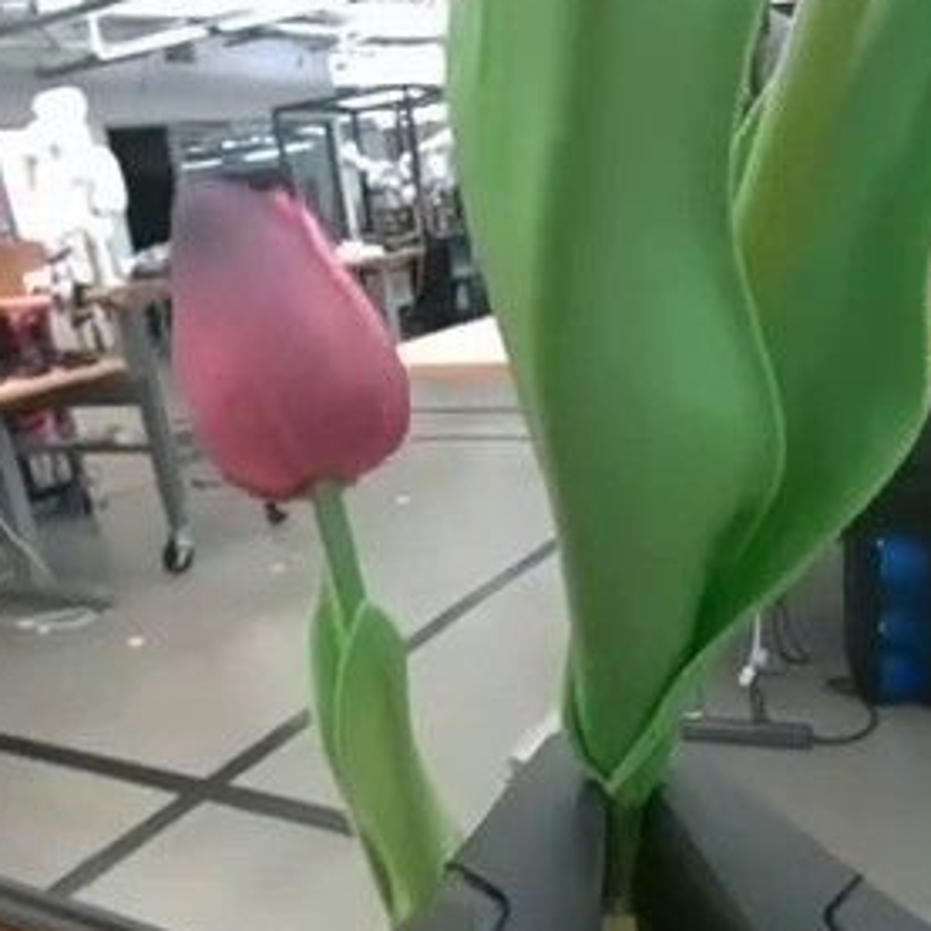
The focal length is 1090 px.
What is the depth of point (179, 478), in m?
3.82
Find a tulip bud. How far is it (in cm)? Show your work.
Position in the image: (290, 368)
Edge pixels: (215, 184), (330, 482)
Apparent span = sqrt((330 - 215)**2 + (482 - 184)**2) = 319 px
Physical span ~ 4.3 cm
Depth = focal length * physical span / apparent span = 1090 * 4.3 / 319 = 14.7 cm
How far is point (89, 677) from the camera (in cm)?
298.3
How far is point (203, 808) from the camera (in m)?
2.26
